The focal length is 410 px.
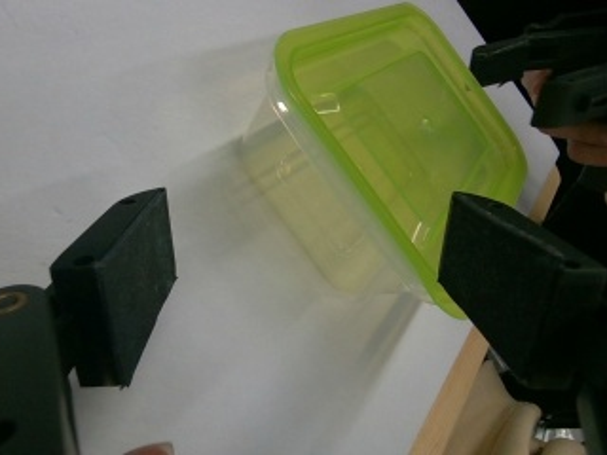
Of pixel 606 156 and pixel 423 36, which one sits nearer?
pixel 423 36

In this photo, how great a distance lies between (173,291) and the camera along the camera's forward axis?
0.133m

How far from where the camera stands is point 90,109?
140 millimetres

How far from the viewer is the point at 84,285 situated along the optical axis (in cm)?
6.7

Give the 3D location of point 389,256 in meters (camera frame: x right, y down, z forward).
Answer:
(0.028, 0.010, 0.136)

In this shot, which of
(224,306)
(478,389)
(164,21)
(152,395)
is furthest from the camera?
(478,389)

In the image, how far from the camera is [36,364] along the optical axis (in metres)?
0.053

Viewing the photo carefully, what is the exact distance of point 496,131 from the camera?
0.735ft

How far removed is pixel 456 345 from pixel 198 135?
167 mm

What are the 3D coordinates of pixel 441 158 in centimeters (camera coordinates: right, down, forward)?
(6.1, -3.1, 18.7)

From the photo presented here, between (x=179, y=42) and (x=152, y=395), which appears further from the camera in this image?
(x=179, y=42)

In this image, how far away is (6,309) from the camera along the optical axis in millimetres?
64

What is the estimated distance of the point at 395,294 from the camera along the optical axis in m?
0.204

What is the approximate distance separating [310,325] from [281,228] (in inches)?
1.63

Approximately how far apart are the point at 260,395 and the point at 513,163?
176mm

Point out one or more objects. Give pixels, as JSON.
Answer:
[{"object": "container", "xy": [391, 160]}]

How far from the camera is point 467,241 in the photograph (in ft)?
0.319
